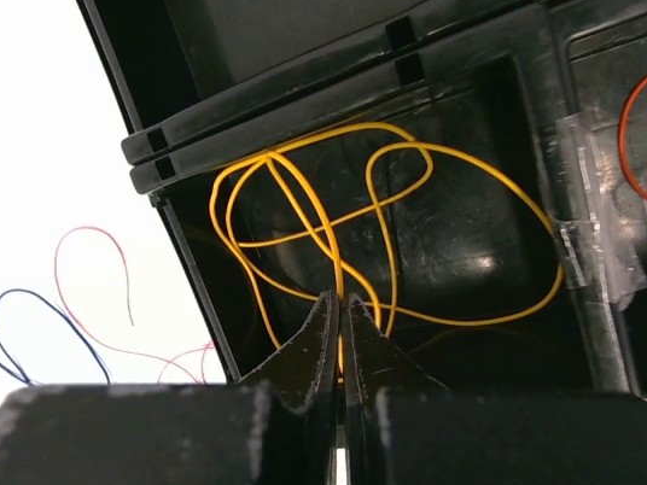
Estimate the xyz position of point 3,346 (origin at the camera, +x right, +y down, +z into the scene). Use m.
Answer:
(-0.237, 0.077, 0.355)

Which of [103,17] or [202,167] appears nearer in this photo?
[202,167]

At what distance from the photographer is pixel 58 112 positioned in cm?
28.1

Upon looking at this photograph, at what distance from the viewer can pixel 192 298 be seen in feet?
0.925

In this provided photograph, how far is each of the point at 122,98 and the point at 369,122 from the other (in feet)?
0.366

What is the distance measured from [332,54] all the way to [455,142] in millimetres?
86

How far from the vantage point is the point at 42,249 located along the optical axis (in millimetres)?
315

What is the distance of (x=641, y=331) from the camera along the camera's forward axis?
0.155m

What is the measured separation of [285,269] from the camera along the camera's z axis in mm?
247

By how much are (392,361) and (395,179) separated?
135 millimetres

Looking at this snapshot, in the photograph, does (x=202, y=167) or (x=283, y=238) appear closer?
(x=202, y=167)

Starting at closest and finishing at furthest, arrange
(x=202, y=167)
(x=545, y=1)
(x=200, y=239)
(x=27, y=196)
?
(x=545, y=1) < (x=202, y=167) < (x=200, y=239) < (x=27, y=196)

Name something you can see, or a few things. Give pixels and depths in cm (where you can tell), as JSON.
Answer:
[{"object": "yellow cable", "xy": [269, 161]}, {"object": "black tray", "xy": [315, 85], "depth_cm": 13.7}]

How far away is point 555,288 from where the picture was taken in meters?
0.200

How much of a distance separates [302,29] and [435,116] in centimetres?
7.2

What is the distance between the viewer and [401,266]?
0.224 meters

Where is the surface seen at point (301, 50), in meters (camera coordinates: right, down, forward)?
(-0.010, -0.087, 0.216)

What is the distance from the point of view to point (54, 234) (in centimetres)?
30.7
